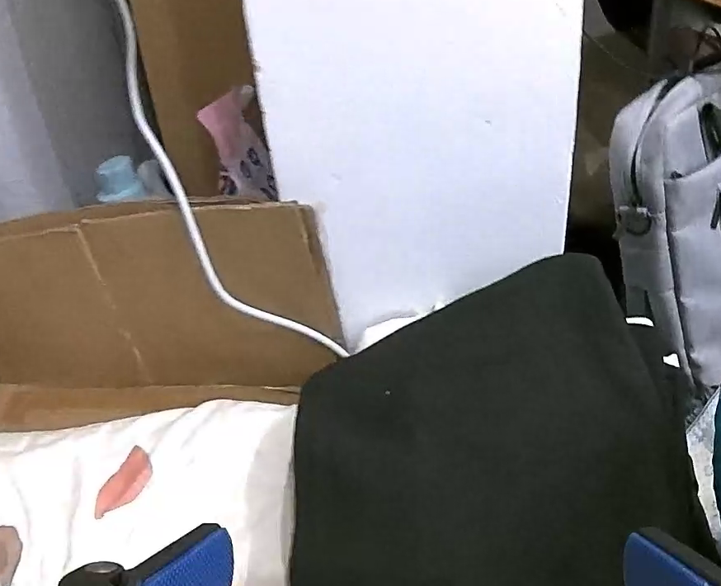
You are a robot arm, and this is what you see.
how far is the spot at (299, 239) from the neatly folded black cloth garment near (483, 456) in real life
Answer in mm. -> about 225 millimetres
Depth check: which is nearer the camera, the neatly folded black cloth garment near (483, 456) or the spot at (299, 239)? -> the neatly folded black cloth garment near (483, 456)
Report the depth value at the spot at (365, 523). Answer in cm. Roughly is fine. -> about 38 centimetres
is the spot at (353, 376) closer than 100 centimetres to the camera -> yep
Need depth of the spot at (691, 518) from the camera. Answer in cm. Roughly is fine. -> about 39 centimetres
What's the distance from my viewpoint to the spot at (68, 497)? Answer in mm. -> about 533 millimetres
